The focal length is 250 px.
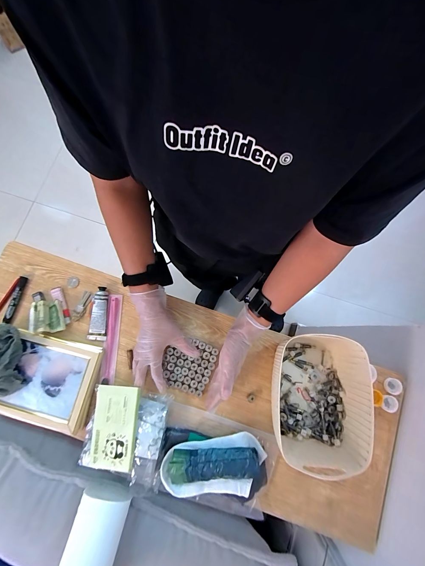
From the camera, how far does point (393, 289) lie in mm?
1541

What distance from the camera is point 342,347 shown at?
0.470 metres

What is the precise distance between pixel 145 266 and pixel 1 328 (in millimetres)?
306

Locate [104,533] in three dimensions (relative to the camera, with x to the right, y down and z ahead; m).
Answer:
(-0.177, 0.413, 0.406)

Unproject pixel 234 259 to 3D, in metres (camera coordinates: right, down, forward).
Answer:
(0.040, -0.043, 0.441)

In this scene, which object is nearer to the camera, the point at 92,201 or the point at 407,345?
the point at 407,345

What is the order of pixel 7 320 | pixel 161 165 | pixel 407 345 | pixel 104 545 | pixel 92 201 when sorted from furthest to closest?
pixel 92 201 > pixel 407 345 > pixel 7 320 > pixel 104 545 > pixel 161 165

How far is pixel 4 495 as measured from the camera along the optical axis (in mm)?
452

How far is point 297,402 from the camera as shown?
48.2 cm

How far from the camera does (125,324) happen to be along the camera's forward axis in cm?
52.0

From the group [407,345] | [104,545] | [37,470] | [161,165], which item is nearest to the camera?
[161,165]

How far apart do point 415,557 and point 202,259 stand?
1.961 feet

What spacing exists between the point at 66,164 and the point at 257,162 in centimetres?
185.2

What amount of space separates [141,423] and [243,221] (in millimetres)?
400

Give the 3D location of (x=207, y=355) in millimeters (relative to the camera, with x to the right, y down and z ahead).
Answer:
(-10, 147, 500)

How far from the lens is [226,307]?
1.298m

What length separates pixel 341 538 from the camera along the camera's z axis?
1.452 feet

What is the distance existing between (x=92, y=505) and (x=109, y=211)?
1.627ft

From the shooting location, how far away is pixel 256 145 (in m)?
0.214

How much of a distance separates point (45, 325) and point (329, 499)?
2.092 feet

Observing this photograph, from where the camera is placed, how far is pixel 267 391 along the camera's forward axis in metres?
0.493

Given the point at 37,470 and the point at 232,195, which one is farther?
the point at 37,470

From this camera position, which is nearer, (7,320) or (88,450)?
(88,450)
